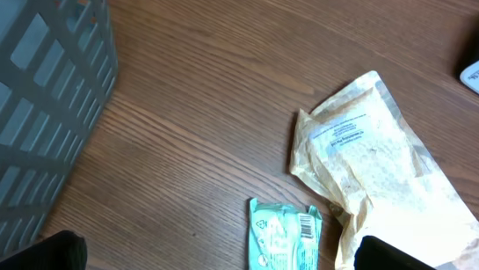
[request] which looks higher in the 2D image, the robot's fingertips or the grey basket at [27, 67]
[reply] the grey basket at [27, 67]
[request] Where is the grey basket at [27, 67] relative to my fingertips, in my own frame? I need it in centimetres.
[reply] 9.6 cm left, 4.6 cm up, 7.7 cm forward
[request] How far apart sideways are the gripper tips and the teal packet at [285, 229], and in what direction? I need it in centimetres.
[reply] 7.1 cm right
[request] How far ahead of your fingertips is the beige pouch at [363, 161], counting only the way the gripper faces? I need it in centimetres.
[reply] 18.5 cm
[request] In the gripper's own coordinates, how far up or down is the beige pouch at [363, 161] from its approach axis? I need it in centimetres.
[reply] 6.8 cm down
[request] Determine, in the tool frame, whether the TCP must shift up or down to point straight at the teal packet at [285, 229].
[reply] down
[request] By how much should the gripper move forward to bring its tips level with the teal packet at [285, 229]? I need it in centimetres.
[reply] 15.8 cm
